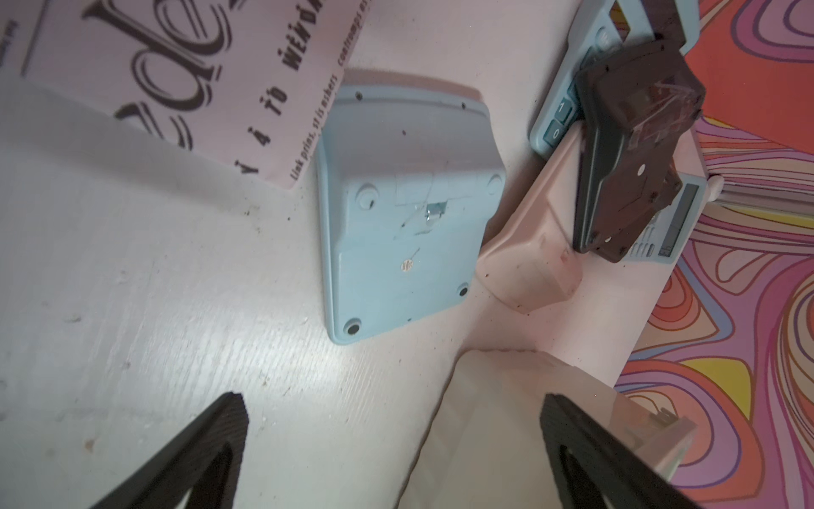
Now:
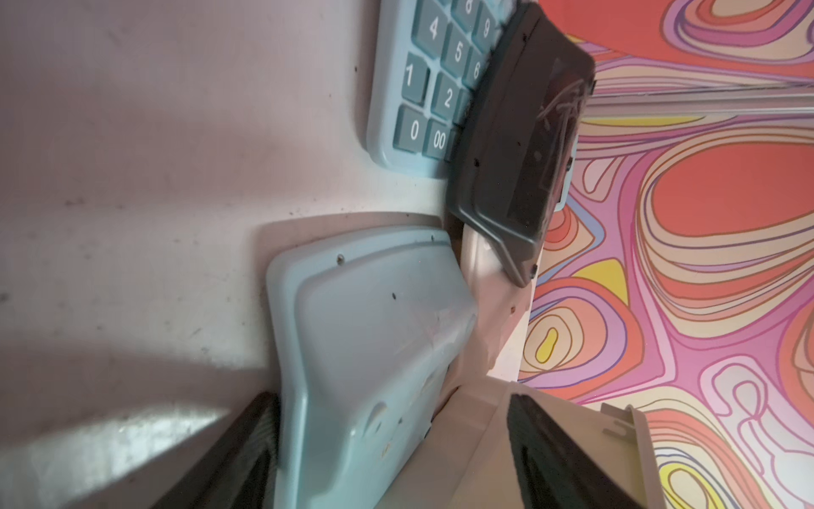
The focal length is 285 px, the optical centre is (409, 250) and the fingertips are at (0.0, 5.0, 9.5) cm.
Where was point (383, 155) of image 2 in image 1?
[537, 141]
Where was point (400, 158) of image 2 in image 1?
[543, 145]
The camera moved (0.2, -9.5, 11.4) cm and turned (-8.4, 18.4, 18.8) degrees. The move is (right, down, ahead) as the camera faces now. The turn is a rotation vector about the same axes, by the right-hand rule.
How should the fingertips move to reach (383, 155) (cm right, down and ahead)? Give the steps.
Same point in image 1: (537, 141)
Lens distortion: small, but non-square pixels can throw off triangulation
Depth ~ 10.9 cm
Right of the camera ~ -1.0 cm
Down from the camera ~ -3.4 cm
Offset = (right, down, depth) - fingertips = (-1.0, -3.4, 10.9) - (0.0, 5.0, 9.5) = (-1.0, -8.4, 1.4) cm
Between the fingers? no
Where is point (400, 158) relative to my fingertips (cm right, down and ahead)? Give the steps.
Same point in image 1: (543, 145)
Lens distortion: small, but non-square pixels can throw off triangulation
Depth ~ 11.6 cm
Right of the camera ~ -0.4 cm
Down from the camera ~ -3.5 cm
Offset = (right, down, depth) - fingertips = (-0.4, -3.5, 11.6) - (0.0, 5.0, 9.5) = (-0.4, -8.5, 2.1) cm
Between the fingers? no
